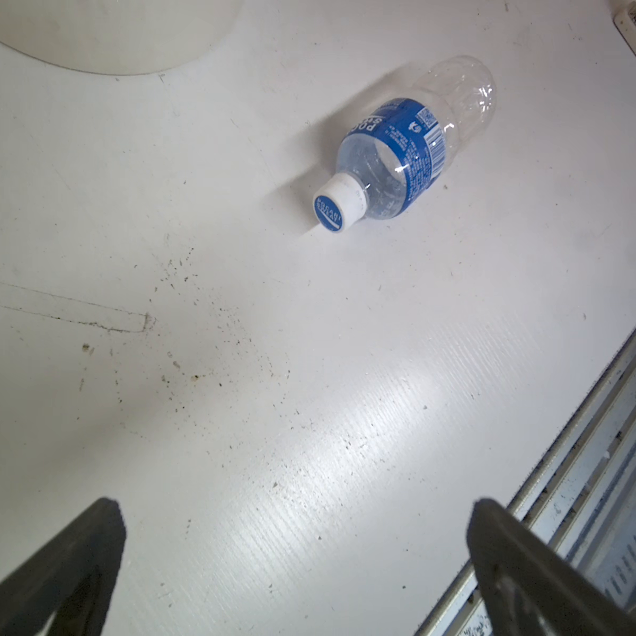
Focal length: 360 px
Operator: What movement along the gripper's own three axes takes its tips to the bottle @ (399,149)? No need to be exact.
Robot: right by 3in, then up by 3in, then forward by 7in
